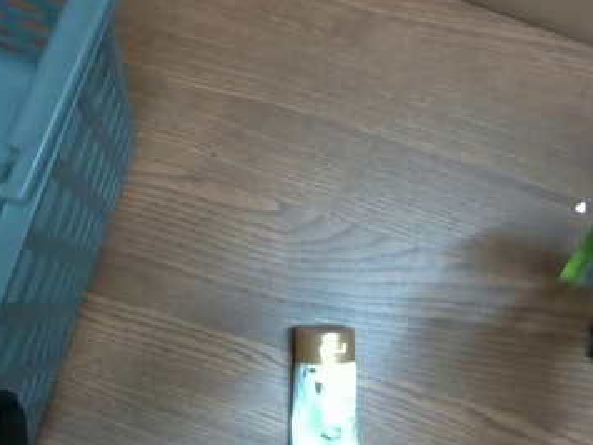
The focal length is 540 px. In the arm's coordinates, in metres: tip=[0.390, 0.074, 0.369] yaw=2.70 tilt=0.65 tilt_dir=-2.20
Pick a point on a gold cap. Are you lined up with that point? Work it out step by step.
Gold cap: pixel (322, 340)
Spot straight below the gripper: (241, 349)
Offset right in the picture ~ 0.062 m
Offset up in the picture ~ 0.008 m
Picture right, in the arm's axes = (cos(yaw), sin(yaw)) = (cos(2.70), sin(2.70)) = (-0.904, 0.427)
Picture up, in the arm's axes = (-sin(yaw), cos(yaw)) = (-0.427, -0.904)
Move = offset right * picture right + offset up * picture up = 0.062 * (-0.904, 0.427) + 0.008 * (-0.427, -0.904) = (-0.059, 0.019) m
New position = tip + move = (0.390, 0.074) + (-0.059, 0.019) = (0.331, 0.093) m
Distance to move = sqrt((-0.059)**2 + 0.019**2) = 0.062 m
Lined up (within 0.02 m)? 0.062 >= 0.02, so no
